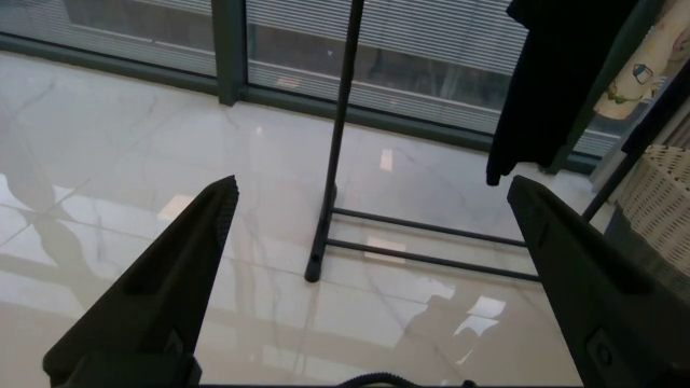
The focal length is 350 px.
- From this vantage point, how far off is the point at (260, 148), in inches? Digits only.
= 53.8
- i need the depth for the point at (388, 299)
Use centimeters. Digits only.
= 92.2
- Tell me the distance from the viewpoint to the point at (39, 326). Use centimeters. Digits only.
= 73.1
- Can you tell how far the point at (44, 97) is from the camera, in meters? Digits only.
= 1.421
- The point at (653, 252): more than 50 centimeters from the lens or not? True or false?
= true
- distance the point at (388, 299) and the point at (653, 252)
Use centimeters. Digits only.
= 59.7
